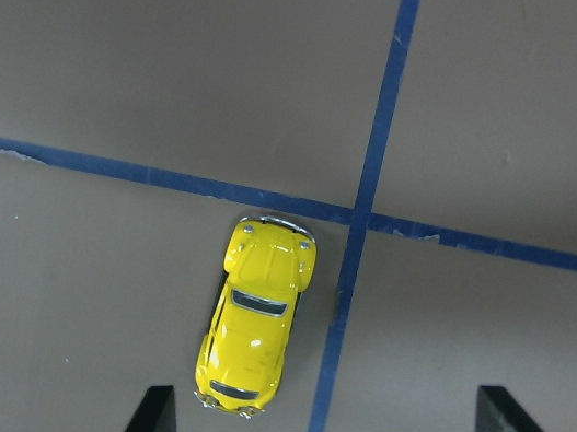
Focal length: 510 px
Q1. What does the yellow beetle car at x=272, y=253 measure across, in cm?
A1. 3.9

